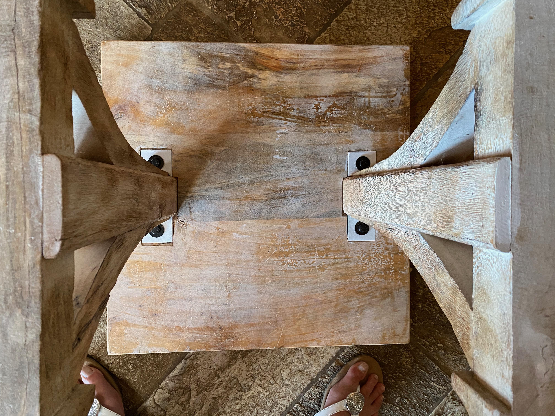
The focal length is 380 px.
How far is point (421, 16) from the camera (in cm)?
90.2
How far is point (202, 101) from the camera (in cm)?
66.9
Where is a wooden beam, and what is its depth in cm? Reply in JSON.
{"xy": [439, 201], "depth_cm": 37.6}
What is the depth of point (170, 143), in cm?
67.0
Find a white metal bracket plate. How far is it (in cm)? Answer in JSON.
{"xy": [169, 221], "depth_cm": 67.6}
